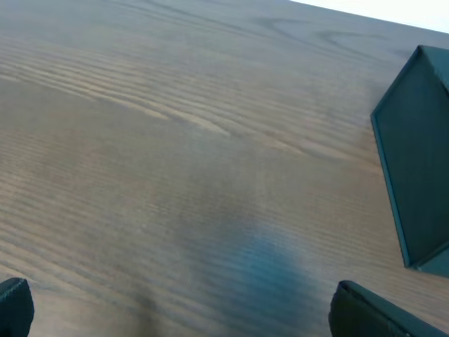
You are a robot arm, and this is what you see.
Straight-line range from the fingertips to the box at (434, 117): 26 cm.
